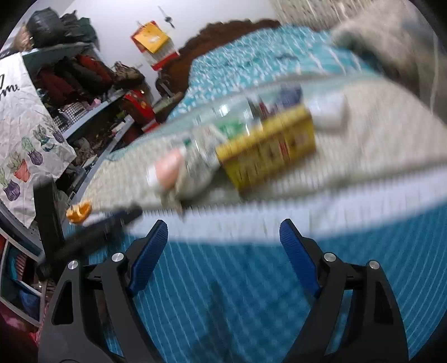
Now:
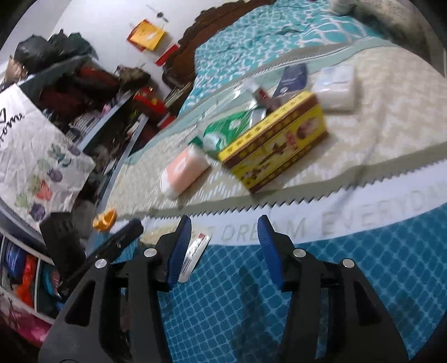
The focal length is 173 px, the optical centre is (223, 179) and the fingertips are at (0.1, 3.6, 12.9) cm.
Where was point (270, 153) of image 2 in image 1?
[264, 158]
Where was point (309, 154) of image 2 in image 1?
[297, 164]
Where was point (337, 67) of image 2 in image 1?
[329, 94]
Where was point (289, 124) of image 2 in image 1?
[285, 134]
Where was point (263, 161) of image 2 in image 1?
[256, 164]
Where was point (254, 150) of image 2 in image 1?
[251, 153]
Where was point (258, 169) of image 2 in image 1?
[251, 171]
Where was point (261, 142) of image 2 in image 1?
[259, 146]
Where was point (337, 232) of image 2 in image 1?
[323, 230]
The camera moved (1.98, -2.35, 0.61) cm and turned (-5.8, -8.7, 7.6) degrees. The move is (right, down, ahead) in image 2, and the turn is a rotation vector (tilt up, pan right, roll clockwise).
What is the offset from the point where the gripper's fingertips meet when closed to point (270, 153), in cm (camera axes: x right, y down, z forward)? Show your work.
Same point in image 1: (264, 158)
Lens distortion: small
Without the rotation = (264, 158) rotated by (5.8, 8.7, -7.6) degrees = (289, 131)
Parallax in y = 131 − 153 = -22 px
Pixels from centre = 131 − 179 = -48 px
Depth = (focal length × move down − pixels from centre × move ahead) ÷ parallax = (173 × (-2.35) − (-48) × 0.61) ÷ (-22) = (-406.55 − (-29.28)) ÷ (-22) = -377.27 ÷ (-22) = 17.1 cm
Right of the camera ≈ 4.8 cm
Down from the camera ≈ -2.7 cm
From the fingertips = (right, down, depth) − fingertips = (4.8, -2.7, 17.1) − (0.1, 3.6, 12.9) = (4.7, -6.3, 4.2) cm
Would closing now pinch that exact spot? no
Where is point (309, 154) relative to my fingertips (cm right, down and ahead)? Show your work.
Same point in image 1: (297, 164)
Lens distortion: large, but it mostly cancels out here
Without the rotation = (297, 164) rotated by (5.8, 8.7, -7.6) degrees = (328, 132)
Parallax in y = 132 − 154 = -22 px
Pixels from centre = 132 − 179 = -47 px
Depth = (focal length × move down − pixels from centre × move ahead) ÷ parallax = (173 × (-2.35) − (-47) × 0.61) ÷ (-22) = (-406.55 − (-28.67)) ÷ (-22) = -377.88 ÷ (-22) = 17.2 cm
Right of the camera ≈ 9.5 cm
Down from the camera ≈ -2.7 cm
From the fingertips = (right, down, depth) − fingertips = (9.5, -2.7, 17.2) − (0.1, 3.6, 12.9) = (9.4, -6.3, 4.3) cm
Would closing now pinch that exact spot? no
